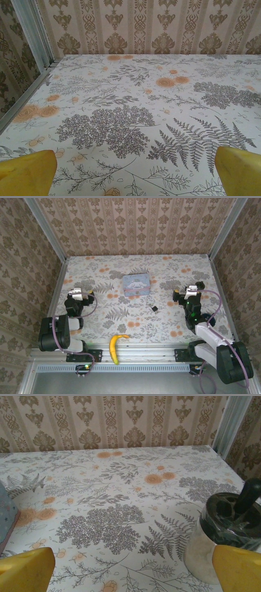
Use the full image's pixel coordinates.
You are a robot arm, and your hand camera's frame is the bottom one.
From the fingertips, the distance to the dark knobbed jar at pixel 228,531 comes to 10.1 cm.
